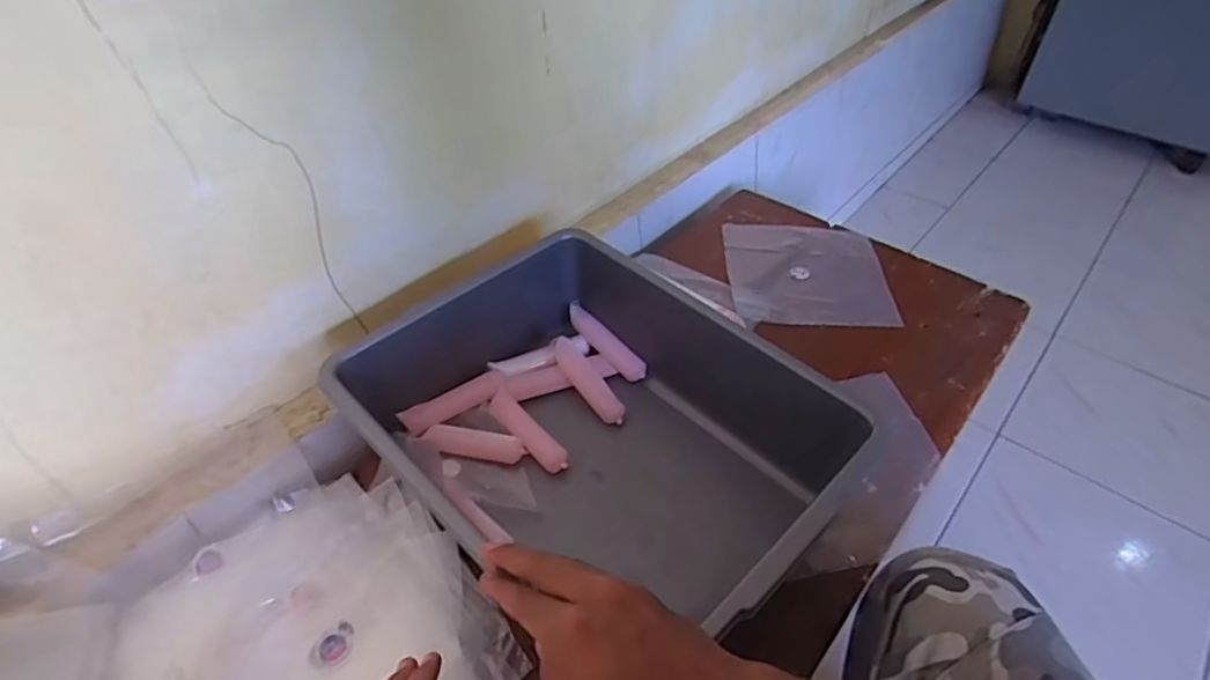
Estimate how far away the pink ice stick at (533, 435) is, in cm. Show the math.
Opposite edges: (493, 395), (566, 468)
Real size ≈ 10.0 cm
Apparent size = √((566 − 493)² + (468 − 395)²) = 103 px
Focal length ≈ 650 px
Depth = focal length × real size / apparent size = 650 × 10.0 / 103 = 63.1 cm
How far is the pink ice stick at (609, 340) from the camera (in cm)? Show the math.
Opposite edges: (569, 308), (645, 378)
Real size ≈ 11.3 cm
Apparent size = √((645 − 569)² + (378 − 308)²) = 103 px
Depth = focal length × real size / apparent size = 650 × 11.3 / 103 = 71.3 cm
